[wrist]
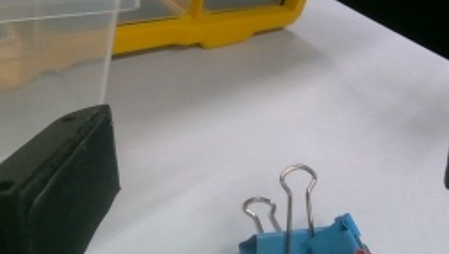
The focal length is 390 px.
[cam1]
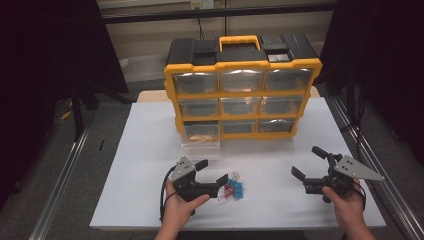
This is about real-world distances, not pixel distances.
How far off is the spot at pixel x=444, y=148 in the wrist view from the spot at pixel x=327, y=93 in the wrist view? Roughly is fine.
10 centimeters
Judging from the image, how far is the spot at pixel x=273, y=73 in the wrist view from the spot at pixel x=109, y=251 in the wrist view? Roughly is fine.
20 centimeters
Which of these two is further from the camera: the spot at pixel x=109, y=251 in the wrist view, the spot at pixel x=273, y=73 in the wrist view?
the spot at pixel x=273, y=73 in the wrist view
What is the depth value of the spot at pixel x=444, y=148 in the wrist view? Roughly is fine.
30 centimeters
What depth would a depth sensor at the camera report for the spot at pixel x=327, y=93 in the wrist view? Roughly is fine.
31 centimeters
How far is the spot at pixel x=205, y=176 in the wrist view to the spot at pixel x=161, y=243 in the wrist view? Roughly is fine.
5 centimeters
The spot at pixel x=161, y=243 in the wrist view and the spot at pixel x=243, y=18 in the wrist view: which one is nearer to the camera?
the spot at pixel x=161, y=243 in the wrist view
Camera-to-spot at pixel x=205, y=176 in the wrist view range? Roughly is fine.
21 centimeters
